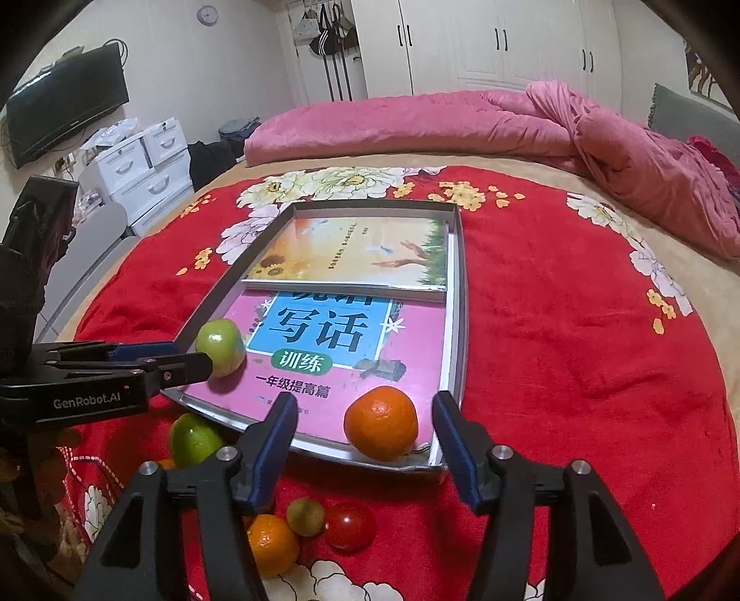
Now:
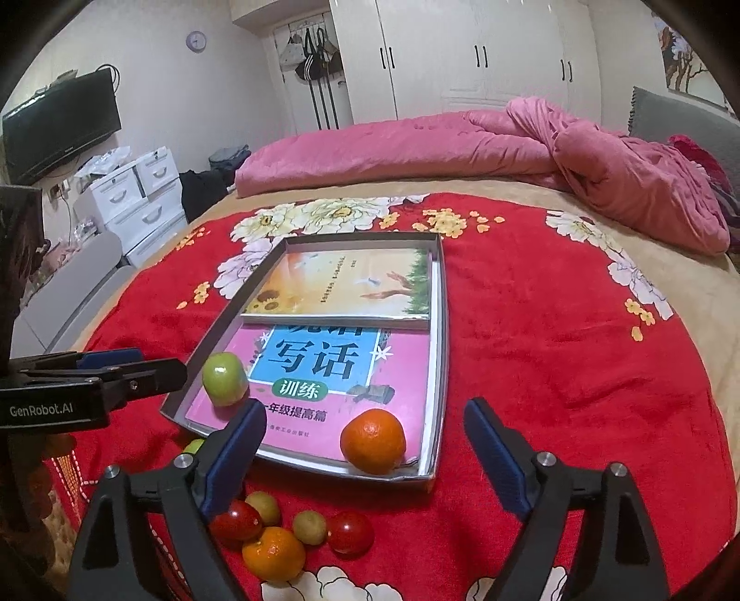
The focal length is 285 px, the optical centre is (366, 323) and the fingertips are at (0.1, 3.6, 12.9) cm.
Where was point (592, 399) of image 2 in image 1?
[613, 391]
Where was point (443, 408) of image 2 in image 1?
[461, 390]
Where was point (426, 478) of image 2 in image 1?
[439, 469]
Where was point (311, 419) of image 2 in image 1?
[312, 394]
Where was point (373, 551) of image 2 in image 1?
[374, 547]
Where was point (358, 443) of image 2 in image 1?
[364, 425]
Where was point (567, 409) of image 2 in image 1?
[588, 399]
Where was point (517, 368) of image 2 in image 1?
[538, 351]
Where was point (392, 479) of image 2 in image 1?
[401, 469]
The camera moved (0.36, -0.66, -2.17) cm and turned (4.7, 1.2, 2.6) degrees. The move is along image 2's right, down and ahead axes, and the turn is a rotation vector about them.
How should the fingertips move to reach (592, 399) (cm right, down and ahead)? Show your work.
In image 1: (613, 391)
Lens distortion: too large to triangulate
Estimated depth ~ 17.4 cm
Right of the camera ~ 18.6 cm
Down from the camera ~ 6.3 cm
From the fingertips = (right, down, depth) - fingertips = (18.6, 6.3, 17.4) - (0.1, 3.6, 12.9) = (18.5, 2.7, 4.5) cm
Between the fingers? no
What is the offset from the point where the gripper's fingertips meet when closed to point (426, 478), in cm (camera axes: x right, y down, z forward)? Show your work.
In image 1: (439, 469)
Lens distortion: too large to triangulate
Estimated depth ~ 13.5 cm
Right of the camera ~ 3.2 cm
Down from the camera ~ 8.4 cm
From the fingertips = (right, down, depth) - fingertips = (3.2, 8.4, 13.5) - (0.1, 3.6, 12.9) = (3.1, 4.8, 0.6) cm
Between the fingers? no
